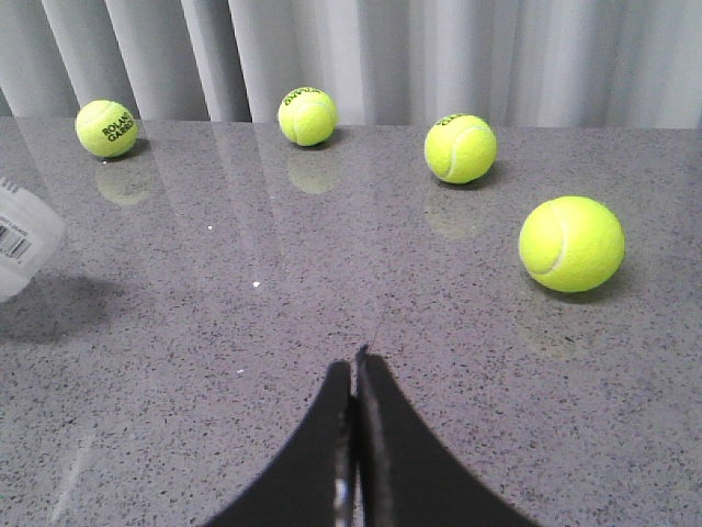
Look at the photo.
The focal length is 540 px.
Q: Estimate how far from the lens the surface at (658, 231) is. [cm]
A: 43.5 centimeters
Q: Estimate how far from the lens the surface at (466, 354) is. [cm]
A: 34.3 centimeters
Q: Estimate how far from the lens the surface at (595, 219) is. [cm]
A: 35.4 centimeters
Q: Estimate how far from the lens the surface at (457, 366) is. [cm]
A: 33.6 centimeters
